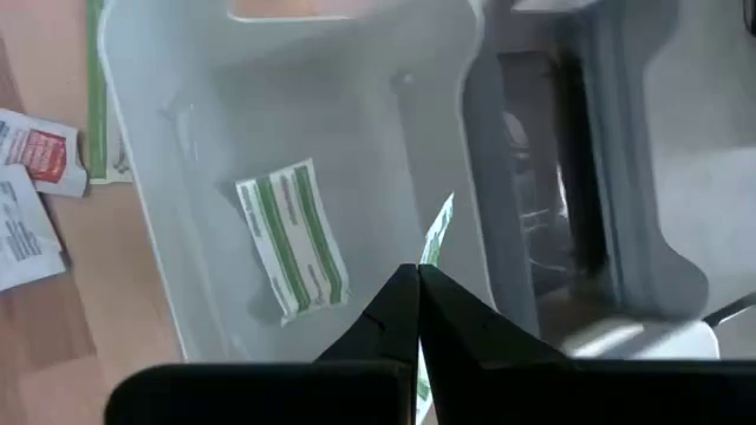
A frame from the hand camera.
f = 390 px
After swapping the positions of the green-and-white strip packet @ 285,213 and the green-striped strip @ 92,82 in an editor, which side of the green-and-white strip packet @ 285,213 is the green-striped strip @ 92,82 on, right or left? Right
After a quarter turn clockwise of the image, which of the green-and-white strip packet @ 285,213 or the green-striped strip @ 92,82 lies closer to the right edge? The green-striped strip
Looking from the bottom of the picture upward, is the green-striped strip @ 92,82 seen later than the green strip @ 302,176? Yes
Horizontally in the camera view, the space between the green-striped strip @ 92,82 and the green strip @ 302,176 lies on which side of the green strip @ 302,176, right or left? Left
